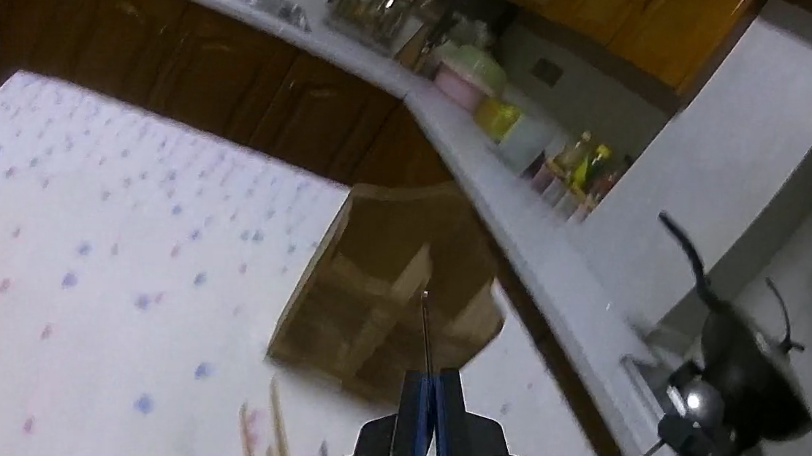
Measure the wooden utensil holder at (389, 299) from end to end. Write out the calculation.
True size ≈ 19.2 cm
Edge pixels: (351, 394), (460, 191)
Apparent size = √((460 - 351)² + (394 - 191)²) = 230 px
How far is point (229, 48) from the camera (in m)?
1.05
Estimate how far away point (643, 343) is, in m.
0.85
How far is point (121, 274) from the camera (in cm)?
30.8
